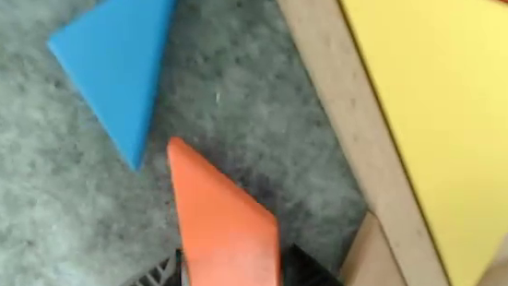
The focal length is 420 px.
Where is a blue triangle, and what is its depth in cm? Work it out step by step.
Location: (118, 56)
Opposite edges: (53, 54), (158, 75)
Size in pixels = √((158 - 53)² + (75 - 54)²) = 107 px
Physical size ≈ 2.2 cm
Depth = focal length · physical size / size in pixels = 420 · 2.2 / 107 = 8.6 cm
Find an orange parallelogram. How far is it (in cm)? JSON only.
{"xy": [228, 253], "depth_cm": 10.7}
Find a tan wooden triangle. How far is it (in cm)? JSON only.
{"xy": [380, 275], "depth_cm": 11.1}
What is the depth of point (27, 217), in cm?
11.3
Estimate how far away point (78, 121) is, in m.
0.103
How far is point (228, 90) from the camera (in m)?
0.100
